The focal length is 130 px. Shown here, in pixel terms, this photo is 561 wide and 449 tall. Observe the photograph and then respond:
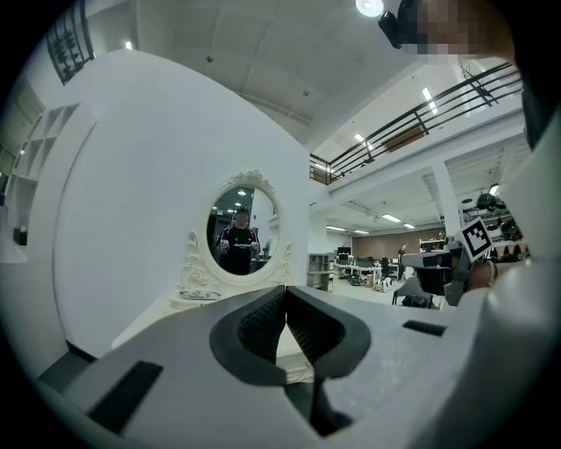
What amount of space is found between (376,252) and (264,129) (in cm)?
619.5

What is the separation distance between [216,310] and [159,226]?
0.799 metres

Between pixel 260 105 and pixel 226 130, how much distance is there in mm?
4365

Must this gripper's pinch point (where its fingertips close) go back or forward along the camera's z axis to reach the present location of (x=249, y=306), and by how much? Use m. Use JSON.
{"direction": "back", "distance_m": 0.037}

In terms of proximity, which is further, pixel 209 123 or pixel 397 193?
pixel 397 193

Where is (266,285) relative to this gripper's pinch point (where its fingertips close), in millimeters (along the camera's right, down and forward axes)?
(-106, 334, 647)

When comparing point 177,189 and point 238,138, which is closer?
point 177,189

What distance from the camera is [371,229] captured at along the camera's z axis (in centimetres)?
498.9

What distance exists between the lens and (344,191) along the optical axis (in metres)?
2.890

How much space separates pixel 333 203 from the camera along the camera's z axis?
3.276 metres

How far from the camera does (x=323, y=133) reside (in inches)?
158.45

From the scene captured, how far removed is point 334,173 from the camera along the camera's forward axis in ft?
11.276

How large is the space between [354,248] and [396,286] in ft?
7.545

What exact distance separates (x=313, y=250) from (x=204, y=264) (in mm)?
3681

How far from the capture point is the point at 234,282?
2.225ft

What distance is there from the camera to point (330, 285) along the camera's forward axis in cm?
376.9

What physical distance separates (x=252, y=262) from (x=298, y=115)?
199.76 inches

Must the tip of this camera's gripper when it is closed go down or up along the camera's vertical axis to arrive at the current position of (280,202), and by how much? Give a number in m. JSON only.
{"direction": "up", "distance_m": 0.186}

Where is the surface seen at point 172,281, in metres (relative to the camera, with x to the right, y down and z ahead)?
(-0.587, 0.321, 0.552)

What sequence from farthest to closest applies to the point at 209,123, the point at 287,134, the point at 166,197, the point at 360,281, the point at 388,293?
the point at 360,281 > the point at 388,293 > the point at 287,134 > the point at 209,123 > the point at 166,197

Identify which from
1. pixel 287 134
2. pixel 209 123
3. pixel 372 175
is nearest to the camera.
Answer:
pixel 209 123

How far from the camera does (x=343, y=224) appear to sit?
190.97 inches

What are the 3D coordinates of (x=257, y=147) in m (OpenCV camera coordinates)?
(-0.184, -0.551, 0.898)

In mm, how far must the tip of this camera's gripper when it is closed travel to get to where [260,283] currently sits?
722

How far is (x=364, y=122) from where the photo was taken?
3.444 metres

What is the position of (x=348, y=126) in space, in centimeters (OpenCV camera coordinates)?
(237.7, -342.6, 385.9)

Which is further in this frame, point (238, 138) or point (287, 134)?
point (287, 134)
